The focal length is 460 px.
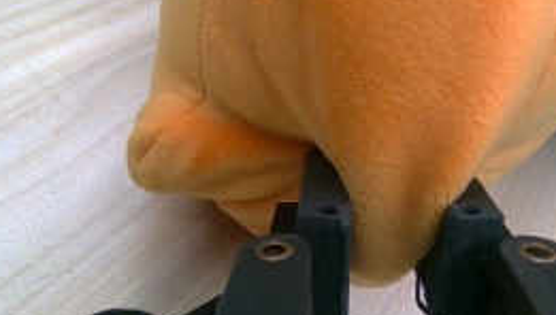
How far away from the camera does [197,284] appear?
0.135 meters

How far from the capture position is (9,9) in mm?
172

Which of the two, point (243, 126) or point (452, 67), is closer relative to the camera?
point (452, 67)

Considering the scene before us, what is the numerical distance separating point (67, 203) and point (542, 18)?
0.419 ft

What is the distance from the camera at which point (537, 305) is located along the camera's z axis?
55mm

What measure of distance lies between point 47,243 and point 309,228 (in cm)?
8.6

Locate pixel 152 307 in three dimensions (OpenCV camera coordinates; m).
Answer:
(-0.033, 0.040, 0.129)

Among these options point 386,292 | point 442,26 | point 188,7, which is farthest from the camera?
point 386,292

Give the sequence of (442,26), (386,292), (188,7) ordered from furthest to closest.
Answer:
(386,292)
(188,7)
(442,26)

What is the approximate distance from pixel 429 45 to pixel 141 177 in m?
0.067

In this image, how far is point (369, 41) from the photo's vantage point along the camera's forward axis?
7.1cm

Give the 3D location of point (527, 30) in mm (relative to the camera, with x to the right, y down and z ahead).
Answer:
(38, -19, 66)

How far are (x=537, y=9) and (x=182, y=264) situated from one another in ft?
0.365

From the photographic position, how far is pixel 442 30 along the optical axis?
6.7 cm

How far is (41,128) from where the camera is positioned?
0.493 ft

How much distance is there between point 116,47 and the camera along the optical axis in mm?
176

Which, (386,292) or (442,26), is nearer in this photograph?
(442,26)

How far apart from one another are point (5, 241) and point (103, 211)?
0.024 m

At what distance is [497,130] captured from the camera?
0.074 metres

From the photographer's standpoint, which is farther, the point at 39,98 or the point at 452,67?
the point at 39,98

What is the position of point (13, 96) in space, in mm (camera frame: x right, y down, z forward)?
(-80, -19, 153)

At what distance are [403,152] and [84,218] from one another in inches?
3.88

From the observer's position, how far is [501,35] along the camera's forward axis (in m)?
0.066
